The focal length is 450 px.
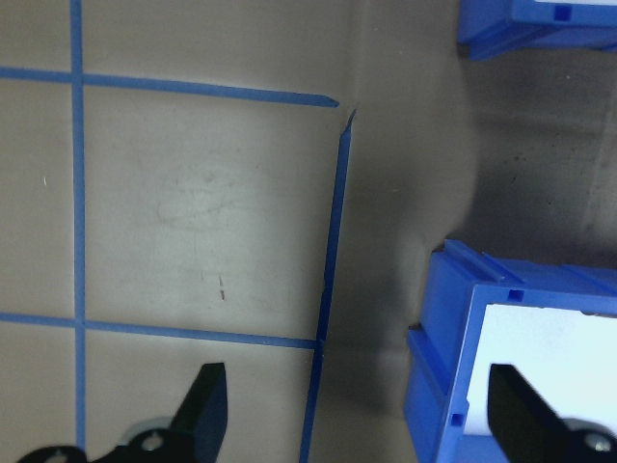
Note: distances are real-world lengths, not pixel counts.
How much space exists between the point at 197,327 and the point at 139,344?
0.063m

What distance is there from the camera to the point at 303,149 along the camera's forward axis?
1.343 ft

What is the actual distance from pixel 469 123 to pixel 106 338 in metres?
0.410

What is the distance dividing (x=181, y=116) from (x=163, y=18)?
3.23 inches

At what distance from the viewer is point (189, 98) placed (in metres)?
0.399

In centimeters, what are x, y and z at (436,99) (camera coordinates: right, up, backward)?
(11.1, 11.9, -40.1)

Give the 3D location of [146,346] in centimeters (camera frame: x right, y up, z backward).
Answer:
(-16.9, -11.7, -45.3)

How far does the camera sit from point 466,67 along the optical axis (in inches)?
15.53

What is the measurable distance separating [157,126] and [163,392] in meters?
0.269

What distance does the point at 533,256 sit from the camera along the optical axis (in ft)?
1.427

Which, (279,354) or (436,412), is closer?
(436,412)

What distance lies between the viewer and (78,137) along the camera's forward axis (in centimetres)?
40.5

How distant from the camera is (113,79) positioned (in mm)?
394

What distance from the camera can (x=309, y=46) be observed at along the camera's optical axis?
1.279 feet

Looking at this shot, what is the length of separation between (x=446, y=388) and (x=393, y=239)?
0.469 feet

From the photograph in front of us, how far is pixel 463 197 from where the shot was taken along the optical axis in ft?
1.380

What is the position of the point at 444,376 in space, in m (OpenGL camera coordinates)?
(0.108, -0.119, -0.366)

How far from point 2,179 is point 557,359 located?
563 mm

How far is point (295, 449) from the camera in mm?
481
